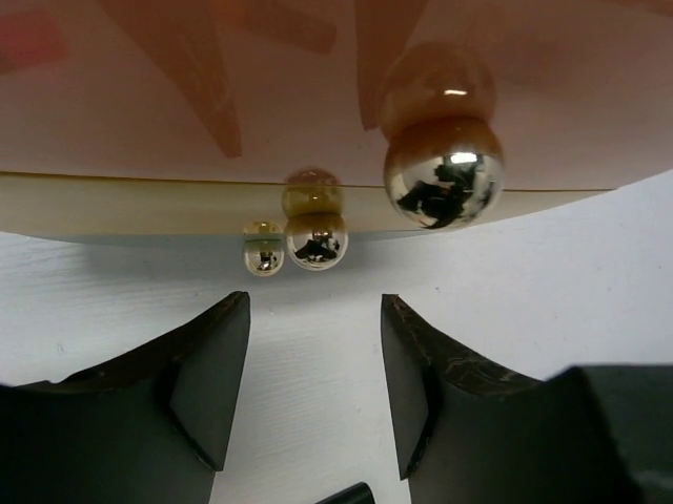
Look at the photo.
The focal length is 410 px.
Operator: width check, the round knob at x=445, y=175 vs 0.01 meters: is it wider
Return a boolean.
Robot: true
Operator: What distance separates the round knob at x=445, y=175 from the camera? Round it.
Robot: It's roughly 0.07 meters from the lens.
